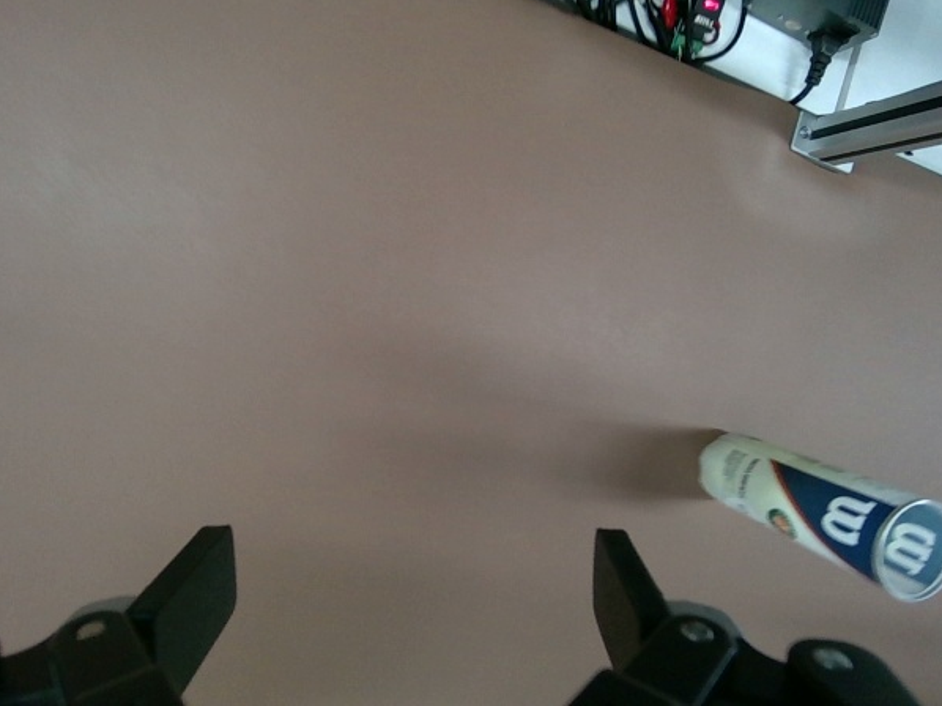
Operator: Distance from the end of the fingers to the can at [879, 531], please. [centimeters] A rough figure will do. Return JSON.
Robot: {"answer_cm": 42}
